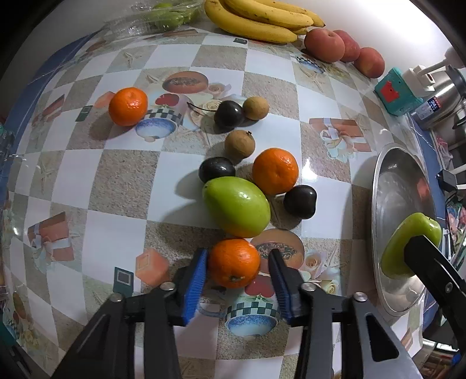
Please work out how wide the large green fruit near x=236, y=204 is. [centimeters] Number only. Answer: 3.5
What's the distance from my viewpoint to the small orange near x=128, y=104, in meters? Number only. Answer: 0.119
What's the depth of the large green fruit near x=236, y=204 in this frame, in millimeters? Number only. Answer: 106
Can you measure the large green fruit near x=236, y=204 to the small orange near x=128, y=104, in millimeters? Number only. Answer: 131
